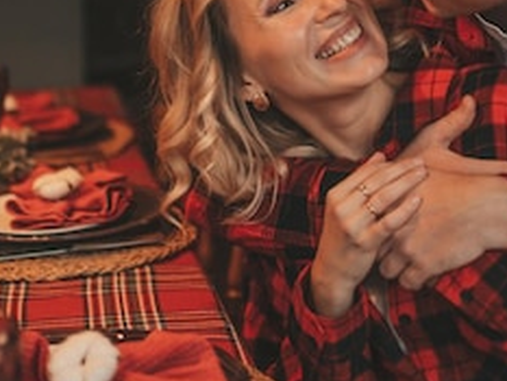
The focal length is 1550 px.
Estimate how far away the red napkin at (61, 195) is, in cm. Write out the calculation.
Edges: (7, 202), (132, 198)
Real span ≈ 16.1 cm
Span in the image = √((132 - 7)² + (202 - 198)²) = 125 px
Distance = focal length × real span / span in the image = 1550 × 16.1 / 125 = 199.6 cm
